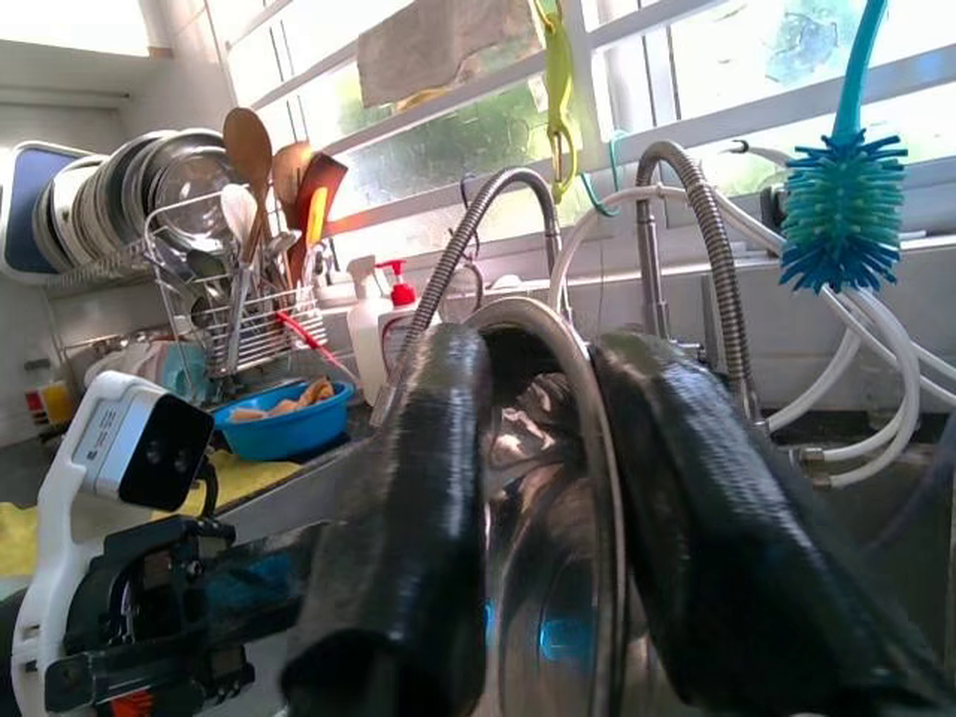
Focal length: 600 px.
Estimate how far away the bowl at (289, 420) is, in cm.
65.3
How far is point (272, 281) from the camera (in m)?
0.833
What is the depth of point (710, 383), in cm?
7.1
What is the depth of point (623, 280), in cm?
55.2
